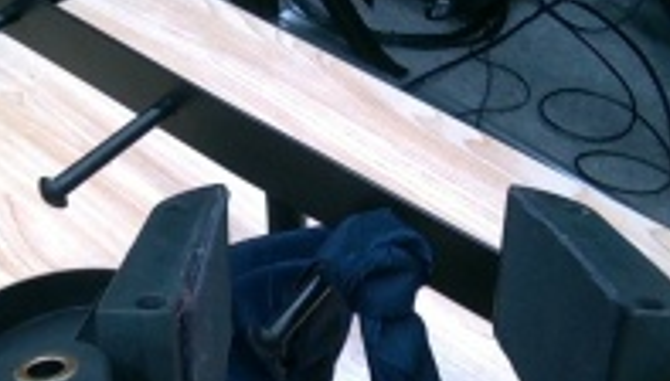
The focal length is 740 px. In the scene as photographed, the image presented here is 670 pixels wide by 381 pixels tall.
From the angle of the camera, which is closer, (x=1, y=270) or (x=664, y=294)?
(x=664, y=294)

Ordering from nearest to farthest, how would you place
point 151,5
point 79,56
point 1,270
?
point 79,56, point 1,270, point 151,5

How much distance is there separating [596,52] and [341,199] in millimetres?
1580

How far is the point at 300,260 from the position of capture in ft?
0.667

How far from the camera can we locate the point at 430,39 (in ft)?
5.281

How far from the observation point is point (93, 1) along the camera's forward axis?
22.59 inches

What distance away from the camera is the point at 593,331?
0.079 meters

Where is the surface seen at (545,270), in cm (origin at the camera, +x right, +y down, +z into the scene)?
(2.6, 1.0, 9.2)

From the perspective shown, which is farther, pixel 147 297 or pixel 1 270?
pixel 1 270

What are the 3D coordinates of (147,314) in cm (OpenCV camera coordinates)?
(-1.8, 1.2, 7.2)

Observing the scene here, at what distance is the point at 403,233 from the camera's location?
15.4cm

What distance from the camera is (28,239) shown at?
40.4 centimetres

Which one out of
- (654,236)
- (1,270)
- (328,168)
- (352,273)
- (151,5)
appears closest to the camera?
(352,273)

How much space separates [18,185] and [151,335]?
15.73 inches

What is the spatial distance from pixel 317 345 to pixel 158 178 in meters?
0.274

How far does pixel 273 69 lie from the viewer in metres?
0.519

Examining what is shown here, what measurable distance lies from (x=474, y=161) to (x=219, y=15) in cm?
23.4

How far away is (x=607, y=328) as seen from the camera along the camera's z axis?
76 mm

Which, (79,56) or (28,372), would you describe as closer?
(28,372)

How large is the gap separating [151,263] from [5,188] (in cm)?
39.1

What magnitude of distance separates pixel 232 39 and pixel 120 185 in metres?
0.162

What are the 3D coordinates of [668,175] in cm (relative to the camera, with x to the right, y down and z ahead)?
(60.4, -2.7, 136.8)

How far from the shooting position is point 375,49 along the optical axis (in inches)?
59.52
